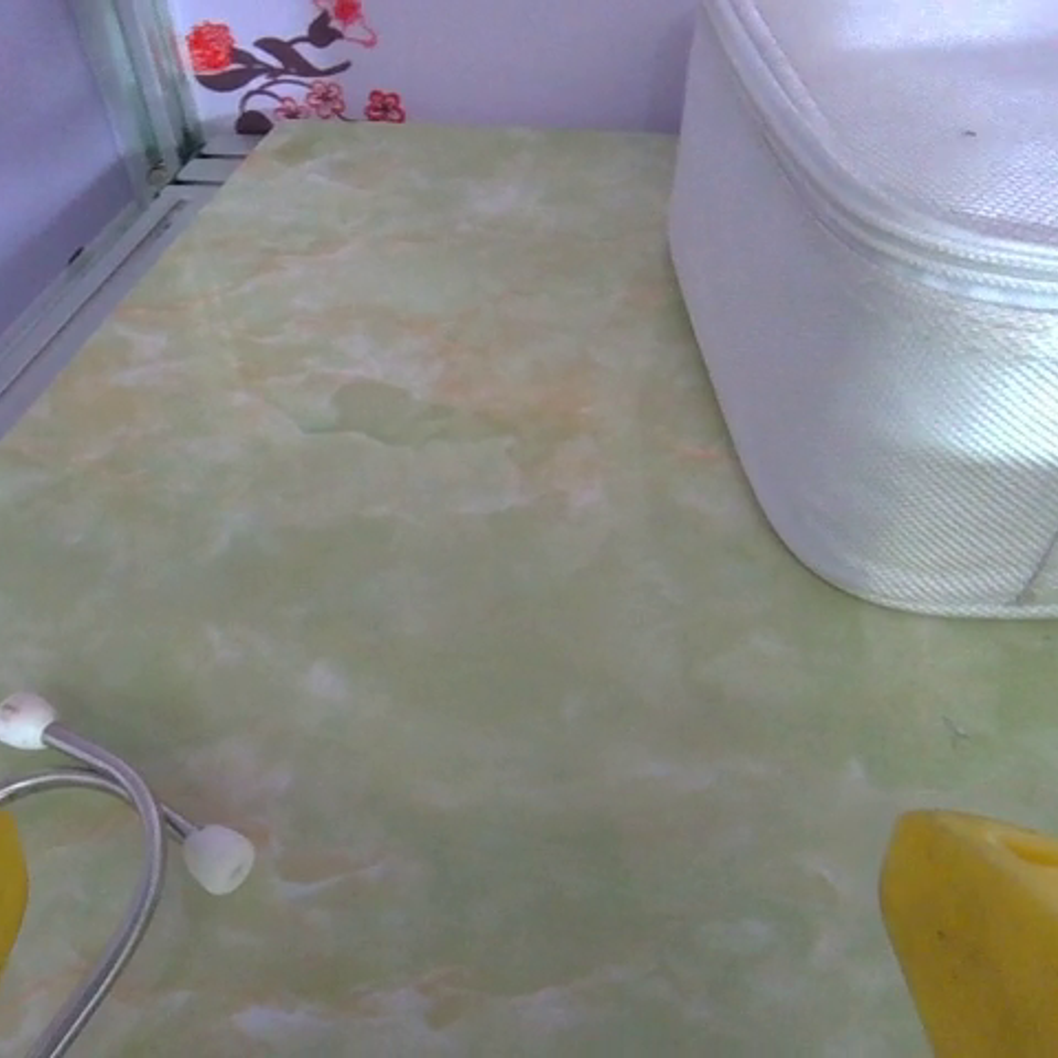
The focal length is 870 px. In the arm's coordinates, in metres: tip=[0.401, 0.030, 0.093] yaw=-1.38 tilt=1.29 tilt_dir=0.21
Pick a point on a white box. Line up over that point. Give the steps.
White box: at (909, 203)
Where the gripper would land: (473, 1015)
Error right in the picture ≈ 0.082 m
Error up in the picture ≈ 0.105 m
Picture right, in the arm's axes = (cos(yaw), sin(yaw)) = (cos(-1.38), sin(-1.38)) = (0.190, -0.982)
Picture up, in the arm's axes = (-sin(yaw), cos(yaw)) = (0.982, 0.190)
Move = error right · picture right + error up · picture up = 0.082 · (0.190, -0.982) + 0.105 · (0.982, 0.190) = (0.119, -0.061) m
New position = tip + move = (0.401, 0.030) + (0.119, -0.061) = (0.520, -0.031) m
Distance to move = √(0.119² + (-0.061)²) = 0.134 m
Lined up before the move (within 0.02 m)? 0.134 ≥ 0.02, so no
